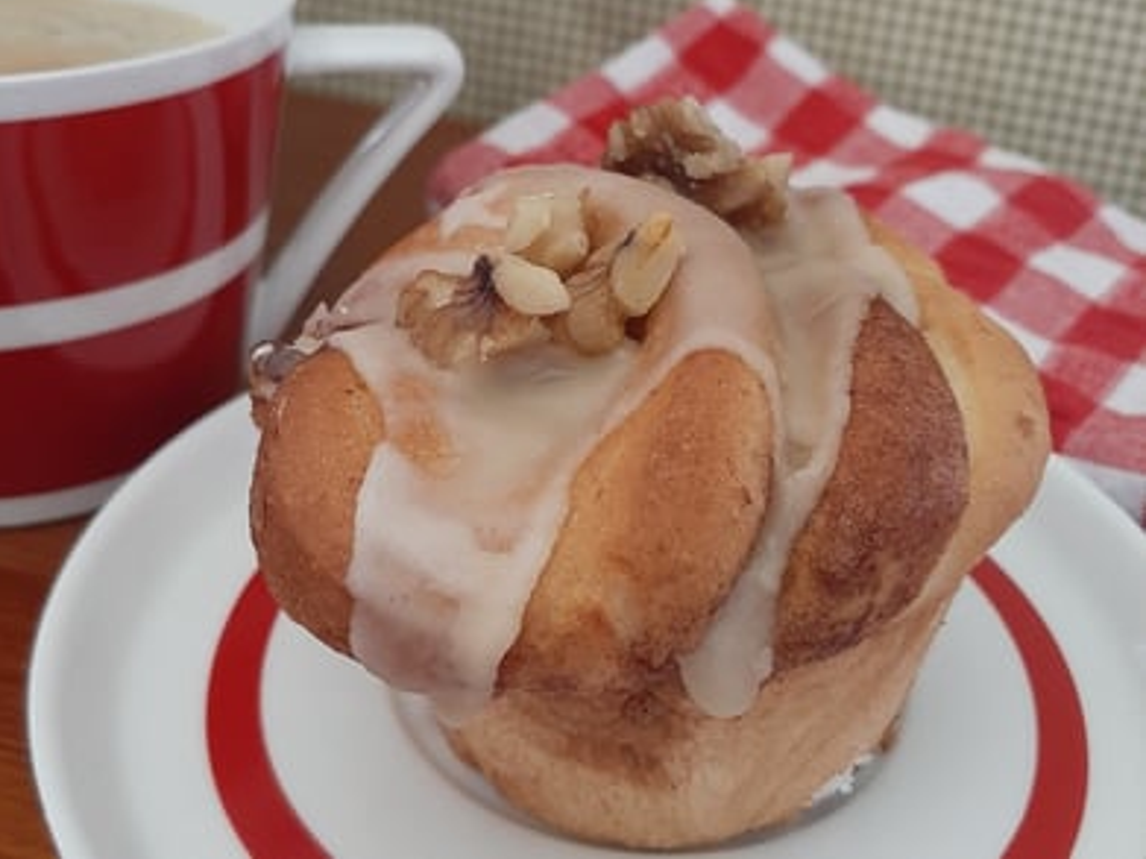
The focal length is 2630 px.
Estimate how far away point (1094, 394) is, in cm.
39.4
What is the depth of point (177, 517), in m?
0.336
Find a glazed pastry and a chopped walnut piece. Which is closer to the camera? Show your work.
Glazed pastry: pixel (646, 482), depth: about 27.1 cm
Chopped walnut piece: pixel (699, 162), depth: about 30.7 cm
Depths: 27.1 < 30.7
Answer: glazed pastry
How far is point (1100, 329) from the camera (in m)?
0.420
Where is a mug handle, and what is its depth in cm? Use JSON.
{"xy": [364, 156], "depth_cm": 37.6}
